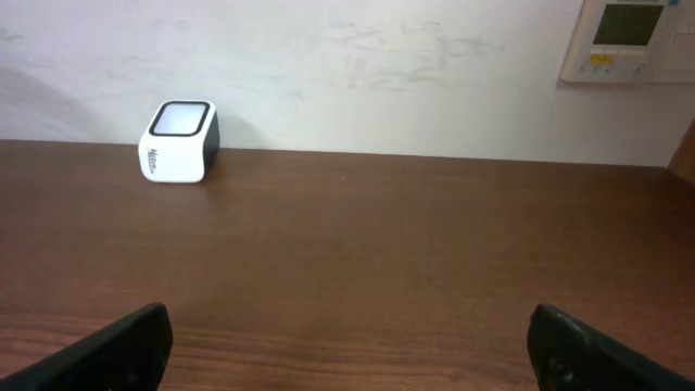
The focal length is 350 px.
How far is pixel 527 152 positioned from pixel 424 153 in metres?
0.183

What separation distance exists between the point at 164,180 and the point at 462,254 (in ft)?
1.369

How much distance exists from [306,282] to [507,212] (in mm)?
295

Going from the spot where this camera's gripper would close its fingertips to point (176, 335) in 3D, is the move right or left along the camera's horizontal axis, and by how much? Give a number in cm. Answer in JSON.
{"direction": "left", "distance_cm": 13.7}

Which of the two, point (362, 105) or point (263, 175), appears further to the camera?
point (362, 105)

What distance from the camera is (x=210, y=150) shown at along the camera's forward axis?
540mm

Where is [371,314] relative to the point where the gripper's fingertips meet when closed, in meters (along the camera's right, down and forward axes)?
(0.025, 0.072, 0.218)

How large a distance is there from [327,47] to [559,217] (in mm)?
415

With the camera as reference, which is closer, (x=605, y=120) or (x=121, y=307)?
(x=121, y=307)

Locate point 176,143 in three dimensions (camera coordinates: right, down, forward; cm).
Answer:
(-23.3, -7.0, 48.7)

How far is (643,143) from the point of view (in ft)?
2.001

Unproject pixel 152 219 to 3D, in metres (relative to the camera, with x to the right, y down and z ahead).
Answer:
(-0.234, 0.031, 0.429)

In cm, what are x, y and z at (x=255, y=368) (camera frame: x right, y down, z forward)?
(-6.7, 13.1, 26.3)

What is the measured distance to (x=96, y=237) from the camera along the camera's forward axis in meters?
0.395

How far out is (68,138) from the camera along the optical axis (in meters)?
0.637

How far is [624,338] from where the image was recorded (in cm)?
29.9

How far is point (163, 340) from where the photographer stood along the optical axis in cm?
9.3

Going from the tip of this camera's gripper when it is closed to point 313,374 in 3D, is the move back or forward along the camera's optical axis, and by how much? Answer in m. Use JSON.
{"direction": "forward", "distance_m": 0.166}

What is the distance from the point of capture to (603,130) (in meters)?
0.601

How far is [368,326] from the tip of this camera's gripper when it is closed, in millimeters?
221

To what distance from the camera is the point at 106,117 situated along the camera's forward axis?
614 millimetres

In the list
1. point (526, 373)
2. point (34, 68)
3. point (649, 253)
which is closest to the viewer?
point (526, 373)

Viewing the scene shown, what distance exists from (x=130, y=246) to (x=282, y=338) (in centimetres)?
21.6

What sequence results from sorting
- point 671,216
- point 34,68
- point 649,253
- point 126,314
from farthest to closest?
point 34,68 > point 671,216 > point 649,253 > point 126,314

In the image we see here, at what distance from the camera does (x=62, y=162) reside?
0.559 metres

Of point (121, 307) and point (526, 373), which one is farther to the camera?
point (121, 307)

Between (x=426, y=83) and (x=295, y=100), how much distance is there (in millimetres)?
215
